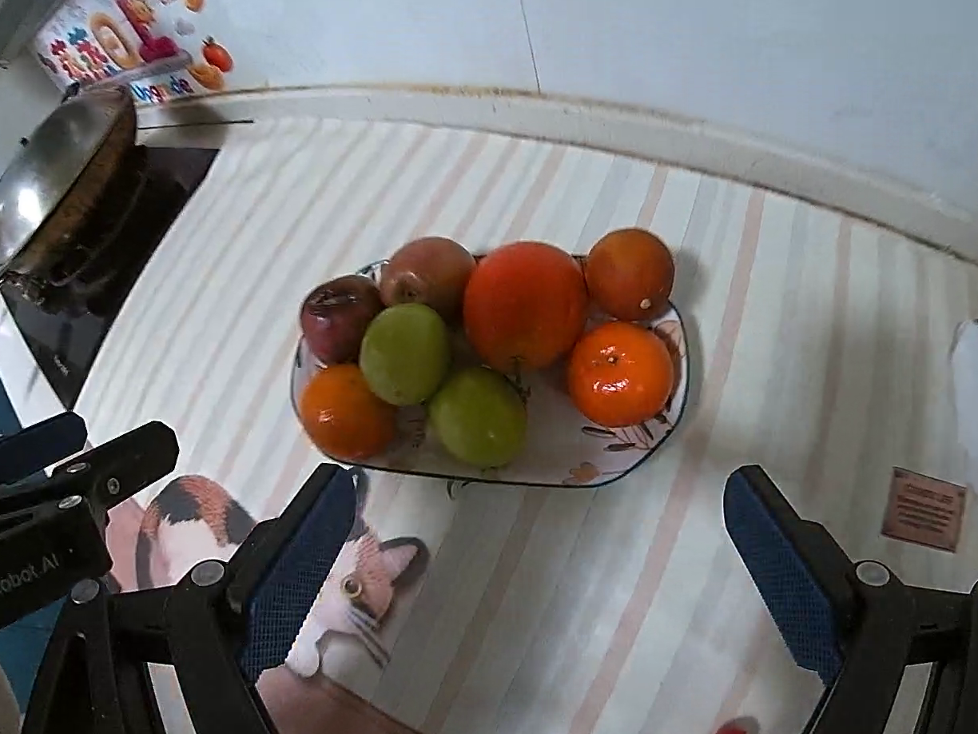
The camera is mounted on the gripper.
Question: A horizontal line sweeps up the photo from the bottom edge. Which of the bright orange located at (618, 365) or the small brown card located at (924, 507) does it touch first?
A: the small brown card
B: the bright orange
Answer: A

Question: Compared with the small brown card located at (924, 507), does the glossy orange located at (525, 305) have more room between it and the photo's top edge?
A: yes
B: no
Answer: B

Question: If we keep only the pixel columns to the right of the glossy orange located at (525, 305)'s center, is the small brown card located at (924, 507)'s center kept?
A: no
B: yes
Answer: B

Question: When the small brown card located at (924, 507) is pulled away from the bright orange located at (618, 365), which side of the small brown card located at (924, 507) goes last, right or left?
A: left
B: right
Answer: A

